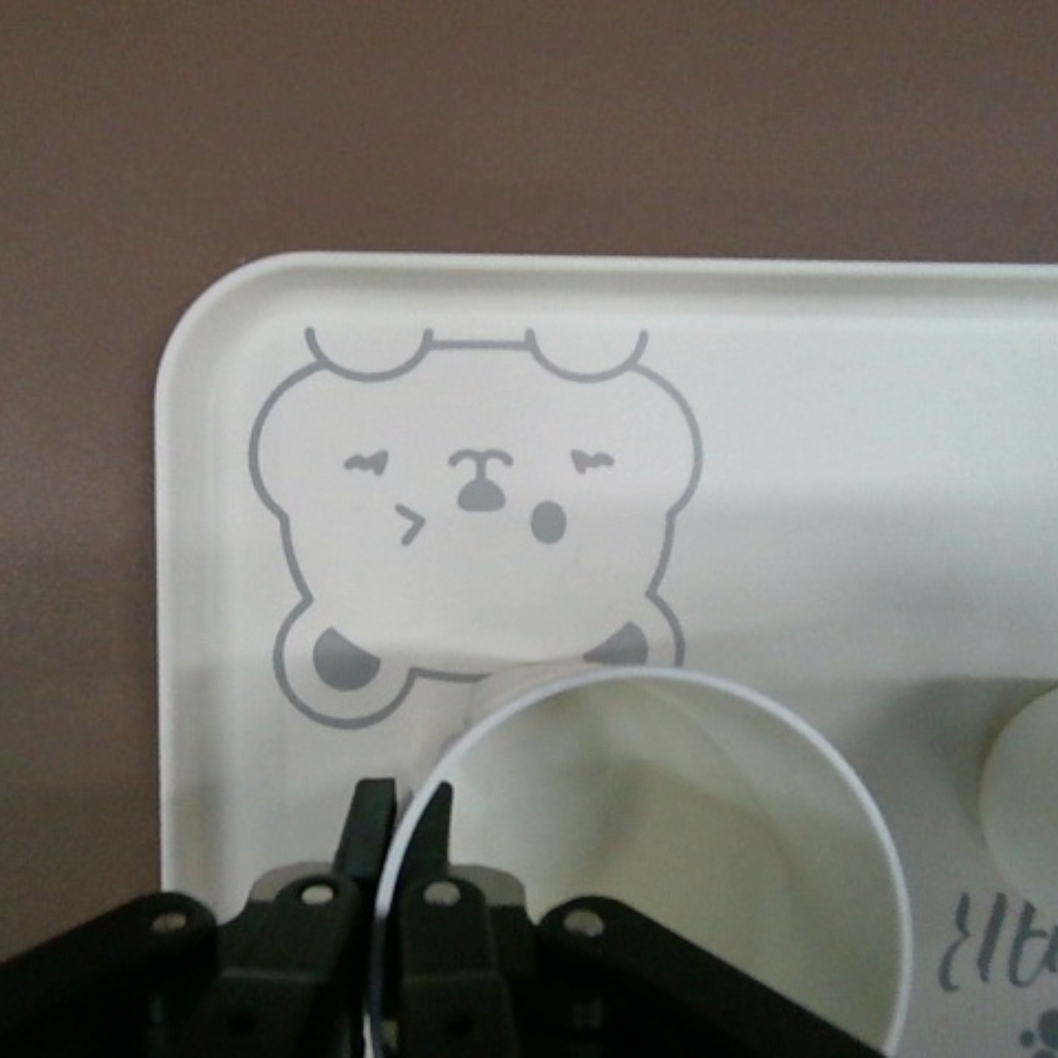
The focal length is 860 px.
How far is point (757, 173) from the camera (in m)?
0.204
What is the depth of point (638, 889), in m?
0.195
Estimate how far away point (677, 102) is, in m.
0.203
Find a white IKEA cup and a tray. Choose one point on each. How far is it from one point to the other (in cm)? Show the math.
White IKEA cup: at (664, 792), depth ≈ 19.3 cm
Tray: at (851, 490), depth ≈ 20.3 cm
Offset across the image ≈ 8.4 cm
Depth offset = 20.3 - 19.3 = 1.0 cm
Straight-line distance = √(offset across the image² + depth offset²) = √(8.4² + 1.0²) = 8.5 cm
